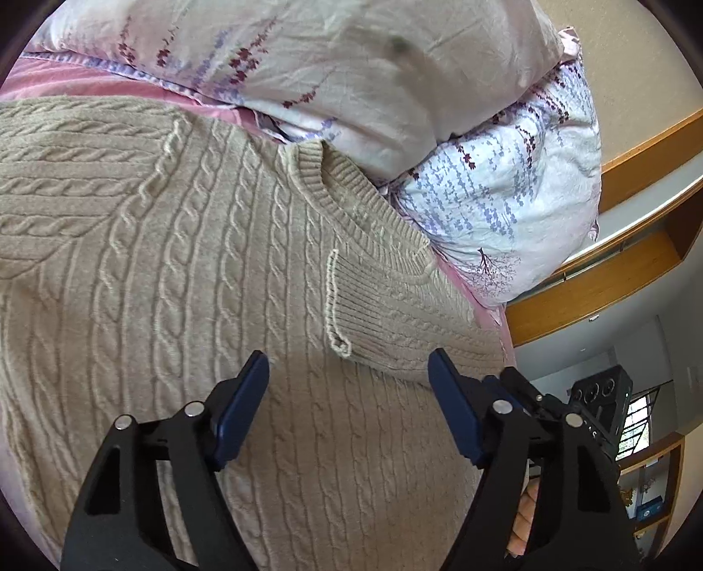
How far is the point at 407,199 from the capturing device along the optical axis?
30.7cm

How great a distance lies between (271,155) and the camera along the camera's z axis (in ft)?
0.608

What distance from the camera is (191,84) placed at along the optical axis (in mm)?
136

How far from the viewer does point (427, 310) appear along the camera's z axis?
27.9 centimetres

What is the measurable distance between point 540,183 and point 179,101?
1.377ft

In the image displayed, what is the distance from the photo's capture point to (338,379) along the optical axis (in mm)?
155

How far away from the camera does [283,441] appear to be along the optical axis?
0.112 meters

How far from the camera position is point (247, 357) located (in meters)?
0.118

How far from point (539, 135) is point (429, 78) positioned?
0.174 metres

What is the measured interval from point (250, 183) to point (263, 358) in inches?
4.63

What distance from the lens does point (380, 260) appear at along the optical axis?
0.246 m

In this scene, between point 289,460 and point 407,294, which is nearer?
point 289,460

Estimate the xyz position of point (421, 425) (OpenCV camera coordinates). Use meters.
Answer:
(0.059, 0.114, 0.197)

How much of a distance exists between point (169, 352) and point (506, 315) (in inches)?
74.23

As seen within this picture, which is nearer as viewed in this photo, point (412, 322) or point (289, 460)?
point (289, 460)

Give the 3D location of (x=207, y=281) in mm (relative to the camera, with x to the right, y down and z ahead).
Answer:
(-68, -3, 116)

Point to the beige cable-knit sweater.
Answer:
(185, 281)

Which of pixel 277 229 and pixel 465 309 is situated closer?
pixel 277 229
